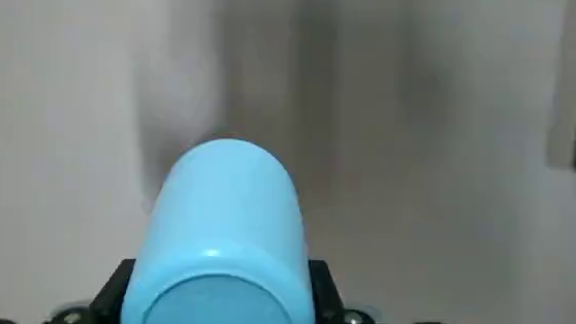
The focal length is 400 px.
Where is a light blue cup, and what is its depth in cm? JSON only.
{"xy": [219, 315], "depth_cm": 10.9}
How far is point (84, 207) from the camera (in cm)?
23.8
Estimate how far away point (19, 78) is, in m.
0.225
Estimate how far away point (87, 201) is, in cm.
23.7
